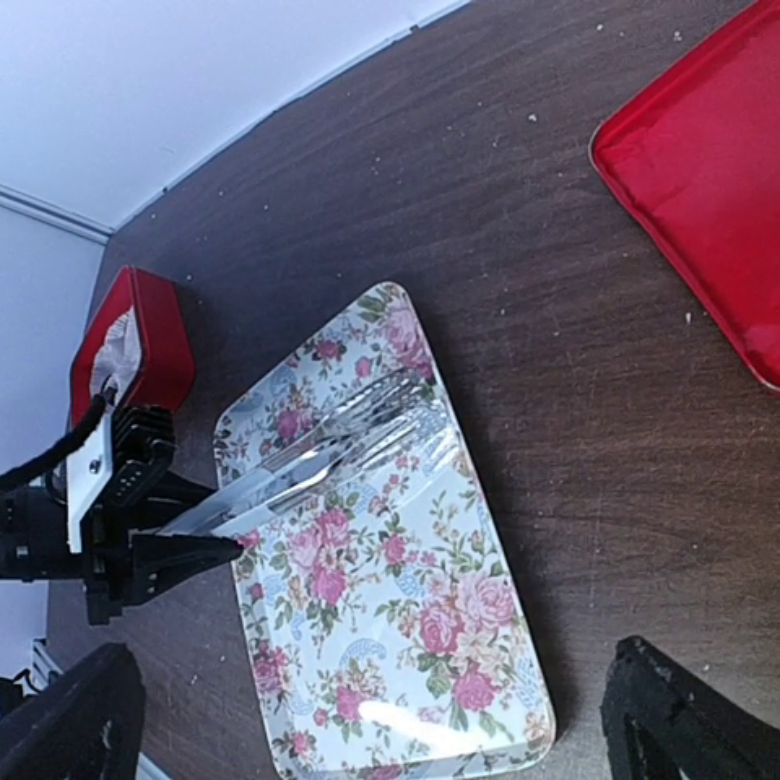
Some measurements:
Measured against the floral tray near [390, 642], the red lid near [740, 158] falls to the right in the image.
Looking at the image, the red lid is positioned relative to the floral tray near [390, 642] in this vertical direction: up.
